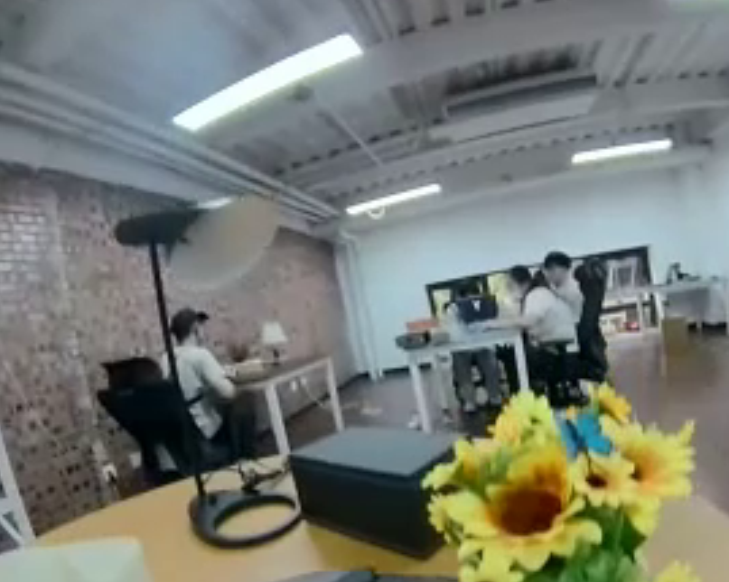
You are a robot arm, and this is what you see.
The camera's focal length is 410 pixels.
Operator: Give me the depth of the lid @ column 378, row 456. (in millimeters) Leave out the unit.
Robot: 430
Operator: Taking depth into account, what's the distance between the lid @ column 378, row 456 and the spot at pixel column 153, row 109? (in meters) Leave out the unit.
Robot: 3.623
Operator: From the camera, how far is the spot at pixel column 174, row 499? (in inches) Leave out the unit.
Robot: 25.1
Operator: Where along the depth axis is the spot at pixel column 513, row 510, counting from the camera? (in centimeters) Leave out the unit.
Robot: 18.8
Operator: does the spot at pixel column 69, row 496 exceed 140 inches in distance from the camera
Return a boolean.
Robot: False
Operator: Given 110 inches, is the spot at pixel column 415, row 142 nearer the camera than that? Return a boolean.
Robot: False
